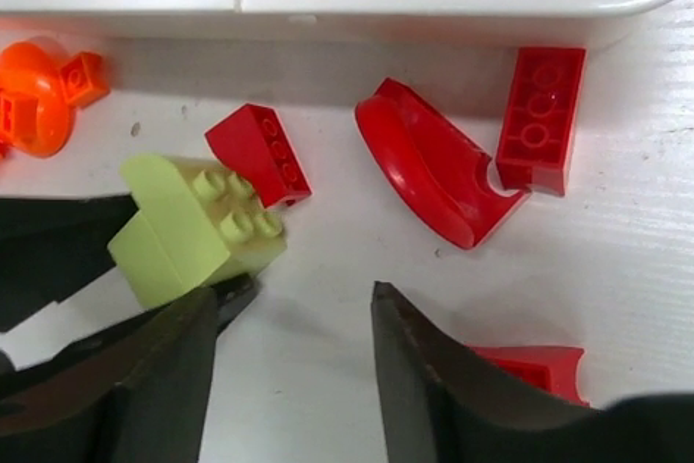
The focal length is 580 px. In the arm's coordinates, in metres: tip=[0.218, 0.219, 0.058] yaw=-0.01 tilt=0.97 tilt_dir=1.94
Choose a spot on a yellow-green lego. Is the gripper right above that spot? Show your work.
Yellow-green lego: at (201, 231)
Spot straight below the gripper: (354, 283)
Offset right in the picture ≈ -0.032 m
Offset up in the picture ≈ 0.018 m
Picture right, in the arm's axes = (cos(yaw), sin(yaw)) = (cos(-0.01), sin(-0.01)) = (1.000, -0.010)
Picture up, in the arm's axes = (-sin(yaw), cos(yaw)) = (0.010, 1.000)
Move = offset right · picture right + offset up · picture up = -0.032 · (1.000, -0.010) + 0.018 · (0.010, 1.000) = (-0.032, 0.018) m
Target = tip + move = (0.218, 0.219) + (-0.032, 0.018) = (0.186, 0.237) m
Distance to move = √((-0.032)² + 0.018²) = 0.037 m
Lined up (within 0.02 m)? 0.037 ≥ 0.02, so no
